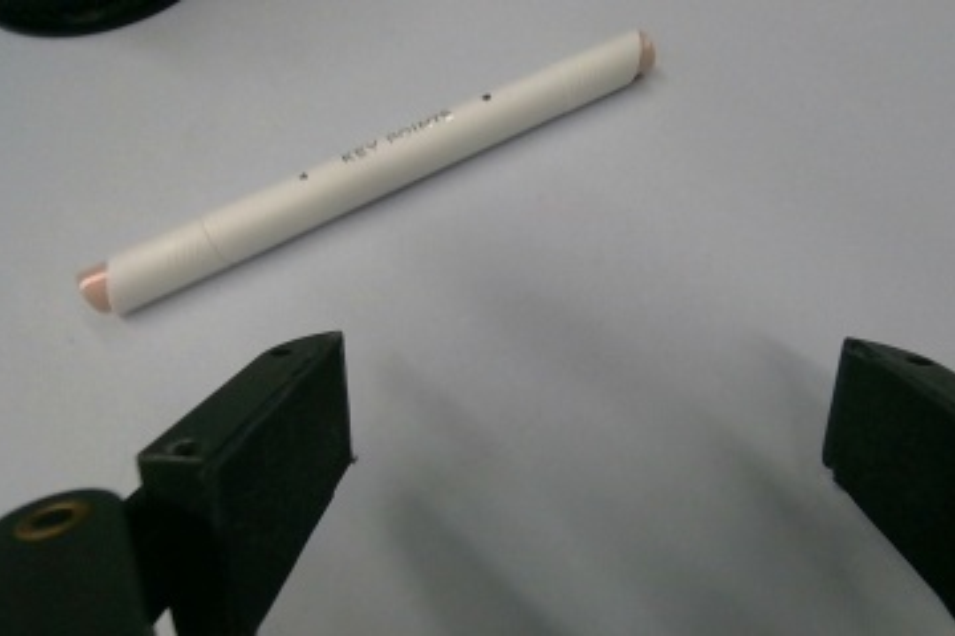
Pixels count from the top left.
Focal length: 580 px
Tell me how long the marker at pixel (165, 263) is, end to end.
Looks like 14.7 centimeters.
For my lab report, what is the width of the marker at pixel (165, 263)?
1.2 centimeters wide.
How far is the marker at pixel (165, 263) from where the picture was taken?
The depth is 12.6 centimeters.
